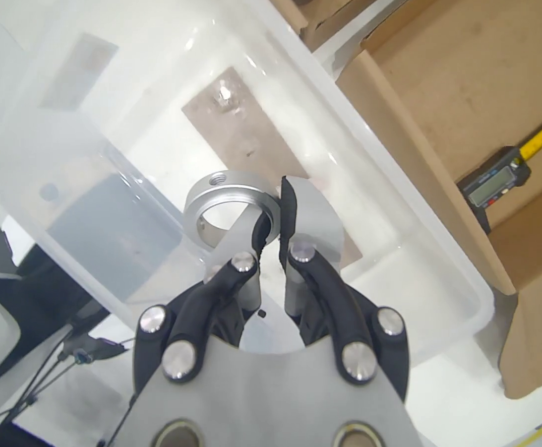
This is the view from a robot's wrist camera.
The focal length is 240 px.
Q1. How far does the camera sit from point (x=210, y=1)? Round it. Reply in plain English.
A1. The estimated depth of point (x=210, y=1) from the camera is 17 centimetres.

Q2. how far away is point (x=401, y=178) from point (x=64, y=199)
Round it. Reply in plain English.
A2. As the crow flies, point (x=64, y=199) to point (x=401, y=178) is 23 centimetres.

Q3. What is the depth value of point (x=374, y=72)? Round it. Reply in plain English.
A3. The distance from the camera to point (x=374, y=72) is 13 centimetres.

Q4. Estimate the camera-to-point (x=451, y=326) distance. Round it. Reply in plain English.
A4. Point (x=451, y=326) appears at a camera distance of 15 centimetres.

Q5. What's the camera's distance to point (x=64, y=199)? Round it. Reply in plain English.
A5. The estimated depth of point (x=64, y=199) from the camera is 17 centimetres.

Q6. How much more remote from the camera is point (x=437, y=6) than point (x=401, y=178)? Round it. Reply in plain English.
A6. The front-to-back separation from point (x=401, y=178) back to point (x=437, y=6) is 4 centimetres.

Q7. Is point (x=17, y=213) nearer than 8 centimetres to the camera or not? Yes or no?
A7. no

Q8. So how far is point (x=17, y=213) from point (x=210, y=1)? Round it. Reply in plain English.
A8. Measured point to point, point (x=17, y=213) and point (x=210, y=1) are 21 centimetres apart.

